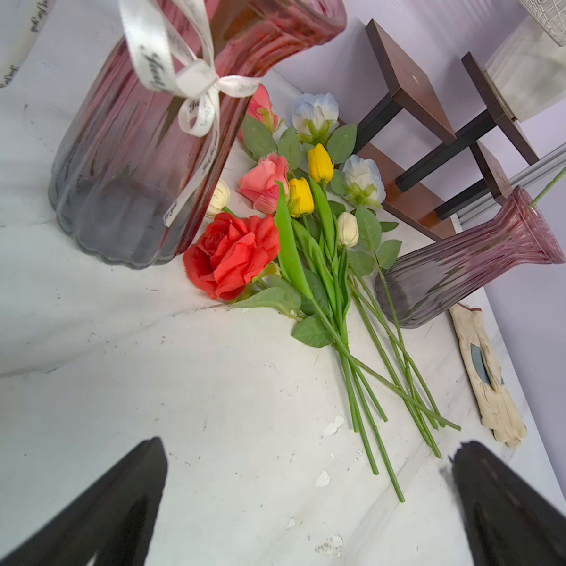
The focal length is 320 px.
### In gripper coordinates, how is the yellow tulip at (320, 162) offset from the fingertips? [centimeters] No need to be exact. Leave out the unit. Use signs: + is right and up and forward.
(1, 3, 38)

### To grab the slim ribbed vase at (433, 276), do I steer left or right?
right

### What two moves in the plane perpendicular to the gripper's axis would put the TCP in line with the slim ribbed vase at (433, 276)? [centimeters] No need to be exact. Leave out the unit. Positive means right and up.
(16, -10)

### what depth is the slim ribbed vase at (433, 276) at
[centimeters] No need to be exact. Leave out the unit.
42

